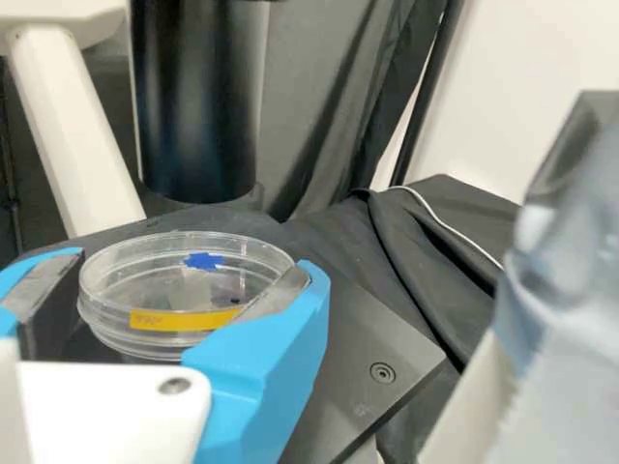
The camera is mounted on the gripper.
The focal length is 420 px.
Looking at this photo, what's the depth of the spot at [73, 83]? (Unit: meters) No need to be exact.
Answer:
0.31 meters.
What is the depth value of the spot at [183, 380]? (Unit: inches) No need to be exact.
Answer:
3 inches.
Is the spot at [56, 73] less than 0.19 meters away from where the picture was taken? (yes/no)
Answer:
No.
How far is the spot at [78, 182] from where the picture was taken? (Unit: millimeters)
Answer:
294 millimeters.
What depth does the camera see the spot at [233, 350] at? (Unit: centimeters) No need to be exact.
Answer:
8 centimeters.
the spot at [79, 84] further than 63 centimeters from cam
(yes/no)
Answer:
No.
